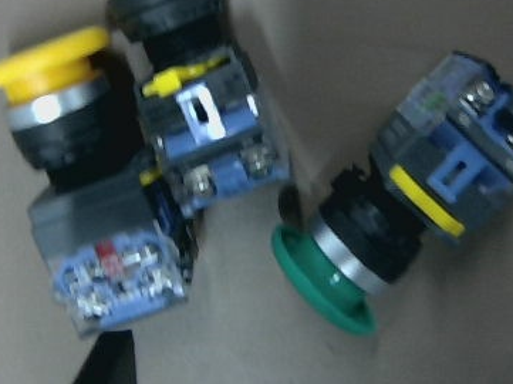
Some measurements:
Query: Where is the yellow-capped push-button switch at pixel 56,64 left-right relative to the gripper fingers, and how far (m)? A rough figure will do. Return JSON. Use signs: + is right.
Result: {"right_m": -0.07}
Query: Camera distance of the yellow-capped push-button switch at pixel 56,64 (m)? A rough figure will do. Return JSON.
Result: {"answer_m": 0.18}
